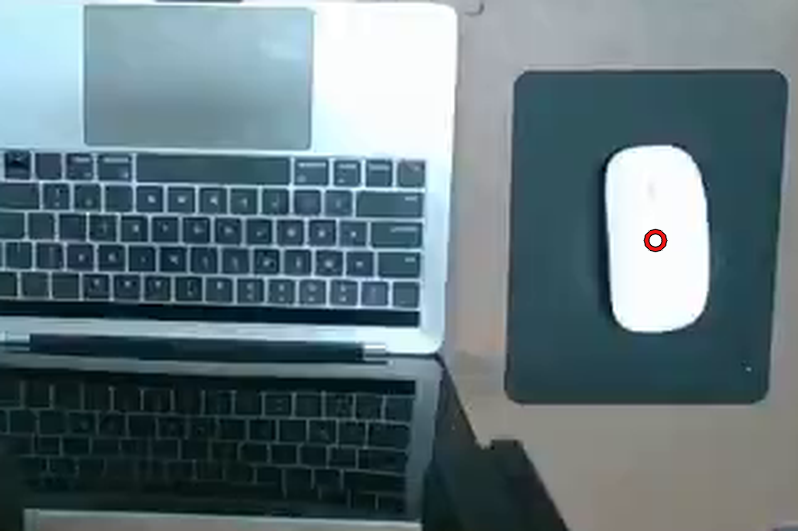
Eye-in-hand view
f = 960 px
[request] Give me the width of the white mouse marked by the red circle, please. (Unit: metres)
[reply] Approx. 0.056 m
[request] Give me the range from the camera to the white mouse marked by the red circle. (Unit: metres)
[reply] Approx. 0.555 m
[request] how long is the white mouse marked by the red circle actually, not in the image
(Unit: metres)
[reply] Approx. 0.113 m
